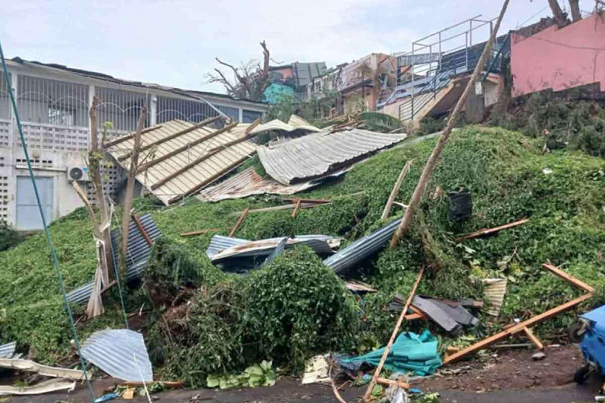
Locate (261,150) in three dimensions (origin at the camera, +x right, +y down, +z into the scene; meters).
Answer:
(-1.21, -1.51, 16.02)

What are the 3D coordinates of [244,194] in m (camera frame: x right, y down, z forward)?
(-1.43, -0.17, 13.53)

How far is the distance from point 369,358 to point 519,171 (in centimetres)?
523

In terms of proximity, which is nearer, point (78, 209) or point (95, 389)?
point (95, 389)

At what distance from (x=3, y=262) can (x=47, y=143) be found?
5021mm

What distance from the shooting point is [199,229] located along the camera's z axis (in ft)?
38.3

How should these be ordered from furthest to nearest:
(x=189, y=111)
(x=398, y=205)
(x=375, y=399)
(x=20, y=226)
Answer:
1. (x=189, y=111)
2. (x=20, y=226)
3. (x=398, y=205)
4. (x=375, y=399)

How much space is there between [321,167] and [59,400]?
8.31m

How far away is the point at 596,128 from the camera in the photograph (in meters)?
11.5

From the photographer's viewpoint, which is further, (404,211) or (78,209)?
(78,209)

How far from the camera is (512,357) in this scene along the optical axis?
5.93 metres

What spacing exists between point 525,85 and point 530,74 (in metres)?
0.32

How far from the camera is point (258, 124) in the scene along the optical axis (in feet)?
60.6

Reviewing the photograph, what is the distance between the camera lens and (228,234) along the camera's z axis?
11000mm

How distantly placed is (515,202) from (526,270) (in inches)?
60.5

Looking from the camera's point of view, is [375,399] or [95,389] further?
[95,389]

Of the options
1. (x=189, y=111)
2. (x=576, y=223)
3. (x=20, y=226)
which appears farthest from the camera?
(x=189, y=111)

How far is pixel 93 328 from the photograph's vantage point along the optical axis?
794cm

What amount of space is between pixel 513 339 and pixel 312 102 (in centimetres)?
1822

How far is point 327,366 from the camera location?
19.9 ft

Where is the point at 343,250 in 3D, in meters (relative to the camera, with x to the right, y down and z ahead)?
(0.62, 0.75, 8.34)

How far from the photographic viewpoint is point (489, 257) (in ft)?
27.0

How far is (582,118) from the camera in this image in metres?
12.3
